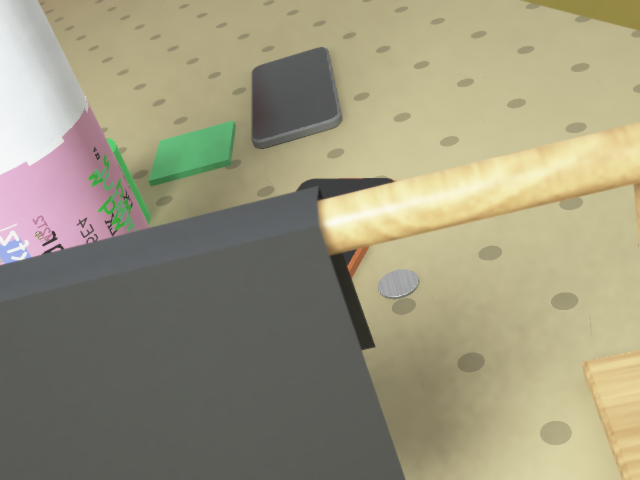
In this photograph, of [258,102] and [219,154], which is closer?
[219,154]

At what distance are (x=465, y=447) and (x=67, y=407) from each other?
17.7 centimetres

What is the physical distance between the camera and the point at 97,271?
222 millimetres

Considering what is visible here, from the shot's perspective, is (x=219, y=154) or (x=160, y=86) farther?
(x=160, y=86)

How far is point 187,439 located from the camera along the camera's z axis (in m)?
0.251

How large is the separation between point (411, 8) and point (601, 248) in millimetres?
400

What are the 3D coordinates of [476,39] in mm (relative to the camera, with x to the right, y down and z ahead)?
(125, -160, 670)

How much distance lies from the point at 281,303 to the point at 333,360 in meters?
0.024

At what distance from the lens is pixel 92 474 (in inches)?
10.24

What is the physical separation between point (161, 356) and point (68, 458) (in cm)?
5.2

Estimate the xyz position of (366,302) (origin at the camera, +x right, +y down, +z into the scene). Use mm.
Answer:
(25, 33, 448)

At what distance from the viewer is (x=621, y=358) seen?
13.87 inches

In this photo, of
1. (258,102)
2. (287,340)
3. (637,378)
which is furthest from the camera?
(258,102)

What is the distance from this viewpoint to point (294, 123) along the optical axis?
0.624m

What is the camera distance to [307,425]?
0.247 meters

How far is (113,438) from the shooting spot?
0.252 meters

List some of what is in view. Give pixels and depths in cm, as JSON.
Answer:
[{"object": "coin", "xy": [398, 284], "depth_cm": 44.9}]

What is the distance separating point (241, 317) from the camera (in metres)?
0.226
